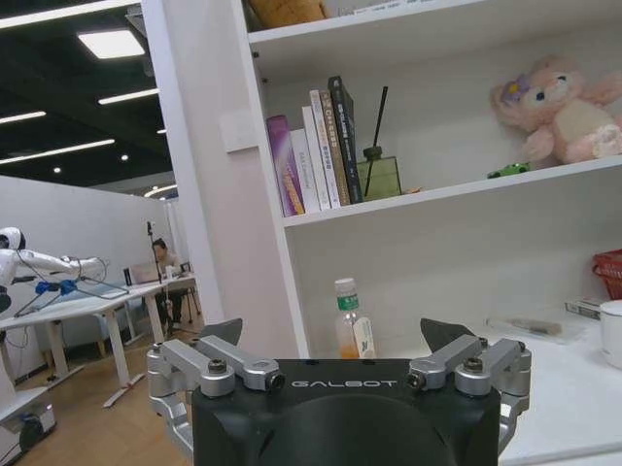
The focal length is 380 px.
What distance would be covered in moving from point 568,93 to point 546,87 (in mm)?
46

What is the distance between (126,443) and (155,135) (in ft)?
15.80

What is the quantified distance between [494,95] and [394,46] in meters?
0.30

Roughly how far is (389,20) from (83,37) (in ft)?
15.14

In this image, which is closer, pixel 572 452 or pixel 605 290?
pixel 572 452

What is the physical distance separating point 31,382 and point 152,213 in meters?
2.49

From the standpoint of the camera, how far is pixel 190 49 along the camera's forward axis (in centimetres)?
93.6

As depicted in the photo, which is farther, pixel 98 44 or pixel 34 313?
pixel 98 44

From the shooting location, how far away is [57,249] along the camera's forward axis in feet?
13.42

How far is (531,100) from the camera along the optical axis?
869mm

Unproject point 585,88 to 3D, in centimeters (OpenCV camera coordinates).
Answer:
(61.9, -33.9, 85.9)

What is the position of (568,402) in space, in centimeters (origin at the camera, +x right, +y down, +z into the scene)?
(36.6, 23.5, 54.2)

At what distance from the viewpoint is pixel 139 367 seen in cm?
342.1

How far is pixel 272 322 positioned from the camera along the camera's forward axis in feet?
3.18

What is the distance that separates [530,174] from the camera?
709 millimetres

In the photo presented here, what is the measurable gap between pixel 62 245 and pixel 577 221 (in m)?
4.77

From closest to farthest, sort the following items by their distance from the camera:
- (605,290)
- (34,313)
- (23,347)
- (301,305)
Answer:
(301,305) → (605,290) → (34,313) → (23,347)

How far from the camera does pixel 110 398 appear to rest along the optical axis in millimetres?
2804

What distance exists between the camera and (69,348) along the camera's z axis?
402.1cm

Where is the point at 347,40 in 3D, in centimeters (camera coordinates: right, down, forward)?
(6.9, -39.1, 75.0)

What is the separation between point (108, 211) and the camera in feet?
16.79

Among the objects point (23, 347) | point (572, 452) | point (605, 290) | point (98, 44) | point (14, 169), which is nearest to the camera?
point (572, 452)

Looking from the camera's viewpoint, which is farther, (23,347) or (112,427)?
(23,347)
